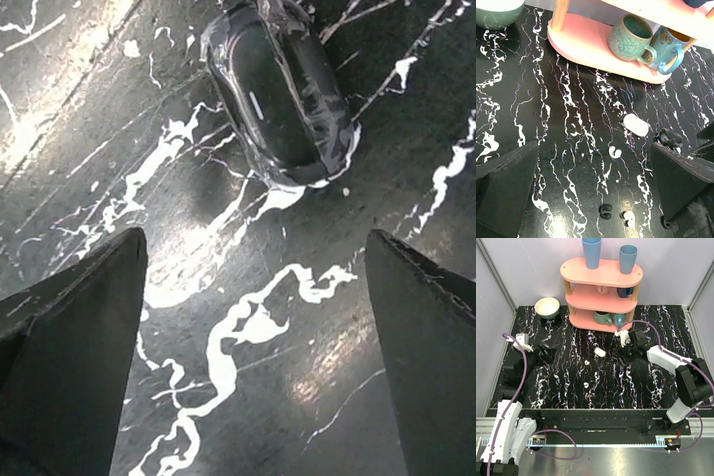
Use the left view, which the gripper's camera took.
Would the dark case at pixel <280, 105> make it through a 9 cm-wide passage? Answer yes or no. Yes.
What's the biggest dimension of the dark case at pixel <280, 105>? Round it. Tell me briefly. The length of the dark case at pixel <280, 105> is about 7 cm.
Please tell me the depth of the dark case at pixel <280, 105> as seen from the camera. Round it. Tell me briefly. The camera is separated from the dark case at pixel <280, 105> by 17 cm.
